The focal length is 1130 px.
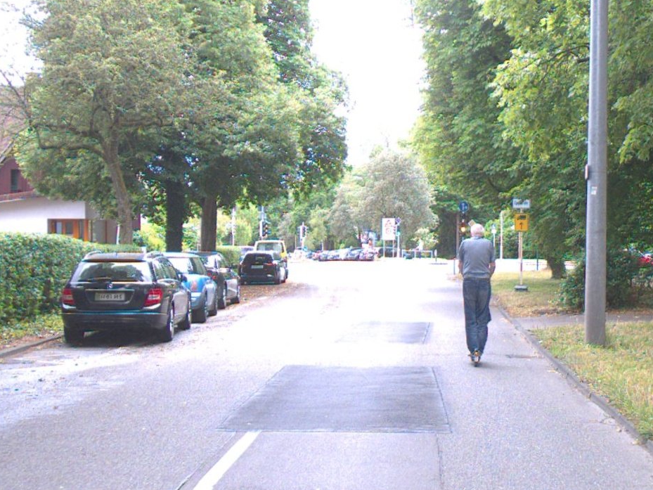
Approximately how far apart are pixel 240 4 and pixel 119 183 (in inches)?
464

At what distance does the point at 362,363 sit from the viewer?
1554 cm

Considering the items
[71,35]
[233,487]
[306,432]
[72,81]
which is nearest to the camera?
[233,487]

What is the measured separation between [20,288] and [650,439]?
1381cm

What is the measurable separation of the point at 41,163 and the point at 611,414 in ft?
103

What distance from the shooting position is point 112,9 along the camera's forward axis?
104 ft

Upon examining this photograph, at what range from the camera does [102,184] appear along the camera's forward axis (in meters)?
38.6

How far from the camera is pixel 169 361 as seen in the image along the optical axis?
52.7 feet

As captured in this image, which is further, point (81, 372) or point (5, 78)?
point (5, 78)

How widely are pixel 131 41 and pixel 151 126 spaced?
3148mm

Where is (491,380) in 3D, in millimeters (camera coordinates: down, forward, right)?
(1563, 13562, 1986)

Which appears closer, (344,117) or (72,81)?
(72,81)

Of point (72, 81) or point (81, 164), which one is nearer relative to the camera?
point (72, 81)

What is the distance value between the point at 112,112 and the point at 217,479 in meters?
25.2

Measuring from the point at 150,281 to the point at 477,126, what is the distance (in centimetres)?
1640

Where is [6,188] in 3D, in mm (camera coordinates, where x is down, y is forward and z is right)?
(-2587, 56172, -15286)

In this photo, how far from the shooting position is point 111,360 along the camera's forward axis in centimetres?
1634

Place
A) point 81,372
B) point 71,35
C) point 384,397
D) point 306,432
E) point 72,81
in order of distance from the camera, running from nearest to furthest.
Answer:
point 306,432
point 384,397
point 81,372
point 72,81
point 71,35

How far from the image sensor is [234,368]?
49.7 feet

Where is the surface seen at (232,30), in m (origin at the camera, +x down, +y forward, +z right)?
(-7.07, 39.70, -3.22)

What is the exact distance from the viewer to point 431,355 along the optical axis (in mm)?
17034

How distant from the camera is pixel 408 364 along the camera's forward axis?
15636 millimetres

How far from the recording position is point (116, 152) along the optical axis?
32887 millimetres
